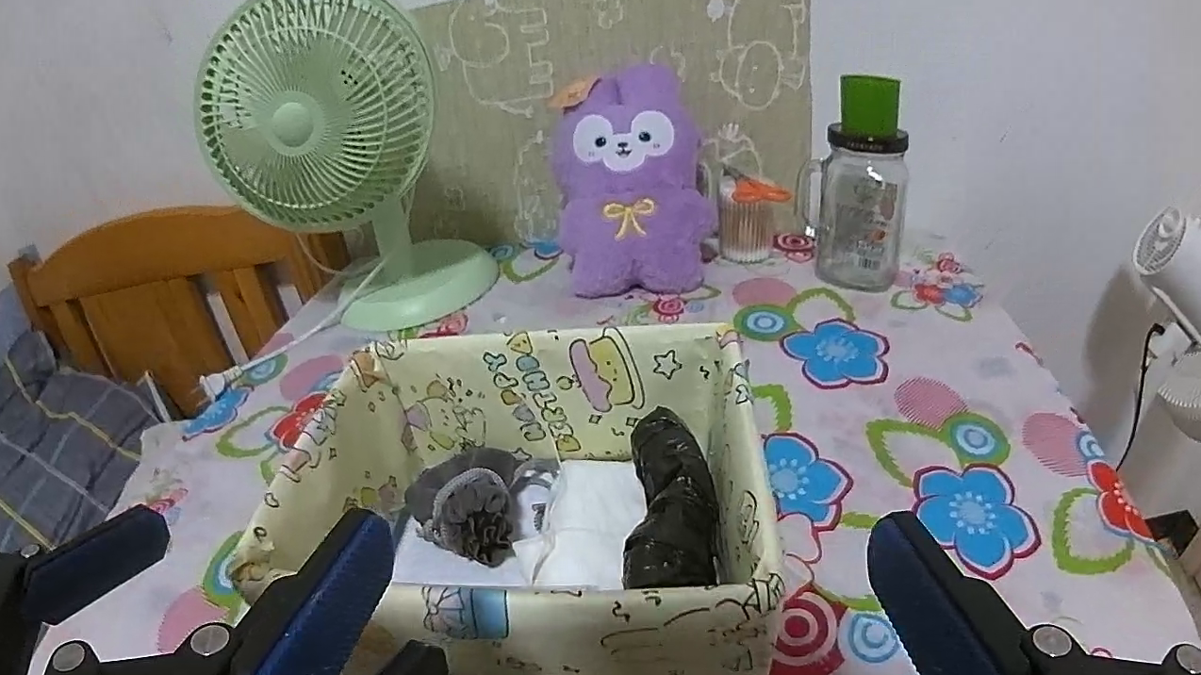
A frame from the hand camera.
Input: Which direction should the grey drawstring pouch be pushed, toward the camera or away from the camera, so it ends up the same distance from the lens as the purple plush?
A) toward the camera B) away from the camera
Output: B) away from the camera
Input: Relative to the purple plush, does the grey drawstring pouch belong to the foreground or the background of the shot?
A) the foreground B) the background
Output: A) the foreground
